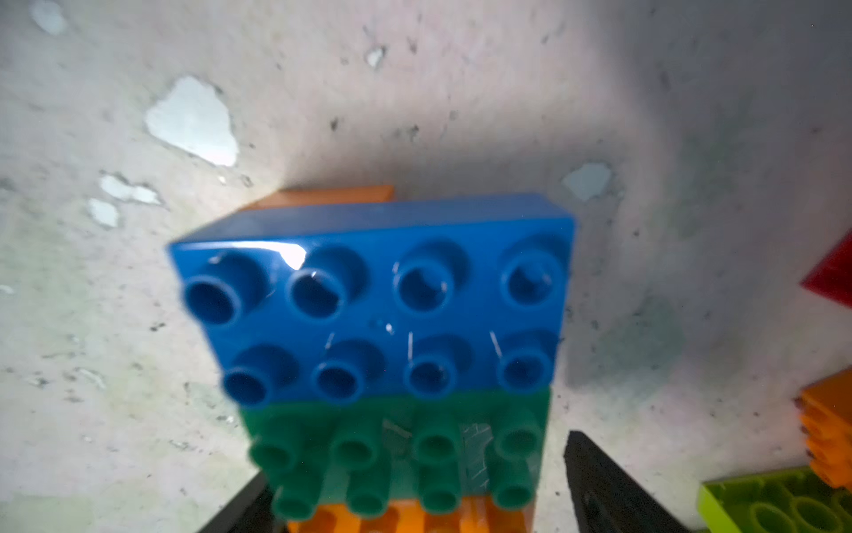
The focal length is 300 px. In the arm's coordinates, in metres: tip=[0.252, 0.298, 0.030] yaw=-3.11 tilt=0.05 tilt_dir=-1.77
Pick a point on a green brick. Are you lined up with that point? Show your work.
Green brick: pixel (776, 502)
Where the gripper would land: (431, 399)
Offset right in the picture ≈ 0.152 m
Offset up in the picture ≈ -0.053 m
Picture right, in the arm's axes = (cos(yaw), sin(yaw)) = (cos(-3.11), sin(-3.11)) = (-1.000, -0.032)
Picture up, in the arm's axes = (-sin(yaw), cos(yaw)) = (0.032, -1.000)
Move = offset right · picture right + offset up · picture up = 0.152 · (-1.000, -0.032) + (-0.053) · (0.032, -1.000) = (-0.154, 0.048) m
Goal = tip + move = (0.252, 0.298) + (-0.154, 0.048) = (0.098, 0.346) m
Length of the move = √((-0.154)² + 0.048²) = 0.161 m
Lined up (within 0.02 m)? 0.161 ≥ 0.02, so no
